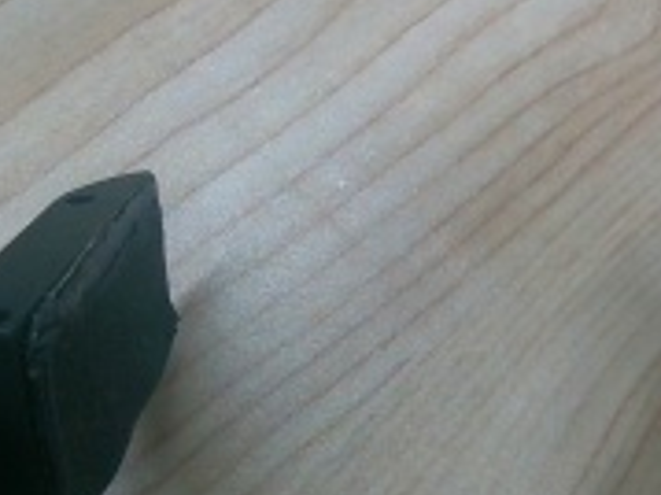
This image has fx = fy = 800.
Prompt: Measure the straight-line distance from pixel (400, 286) to pixel (12, 297). In centimetres, please.
Response: 5.2

Prompt: Measure the straight-line distance from pixel (5, 297) to pixel (219, 9). In centimetres, please.
Response: 7.3

Prompt: Measure the straight-line distance from pixel (289, 212) to pixel (204, 415). In centimetres, please.
Response: 3.0

Prompt: Find the depth of pixel (12, 297). In centimetres, please.
Response: 7.1

Prompt: Tell me the distance between the camera and pixel (219, 9). In centimetres, please.
Response: 13.0

Prompt: Between pixel (5, 297) and pixel (382, 227), which is at greater depth?
Response: pixel (382, 227)

Prompt: depth from camera for pixel (204, 415)
In centimetres, please.
Response: 10.2

Prompt: So how far away from us is pixel (289, 212) in this picture? In centimetres, please.
Response: 11.4

